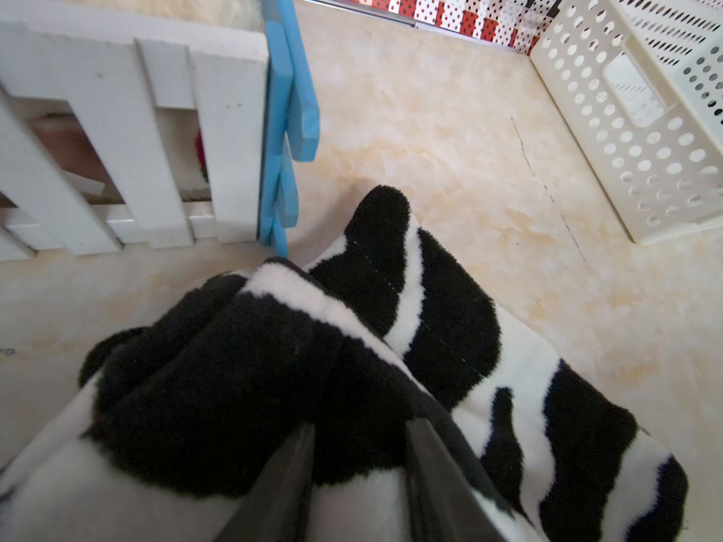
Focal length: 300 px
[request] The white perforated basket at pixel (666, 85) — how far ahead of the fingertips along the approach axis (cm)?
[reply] roughly 21.3 cm
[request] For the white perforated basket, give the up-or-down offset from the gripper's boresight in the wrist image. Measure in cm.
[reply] 10.1 cm up
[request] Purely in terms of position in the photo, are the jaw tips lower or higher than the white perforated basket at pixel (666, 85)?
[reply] lower
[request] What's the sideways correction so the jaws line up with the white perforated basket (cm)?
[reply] 24.7 cm right
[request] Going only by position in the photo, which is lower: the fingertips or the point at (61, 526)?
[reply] the point at (61, 526)
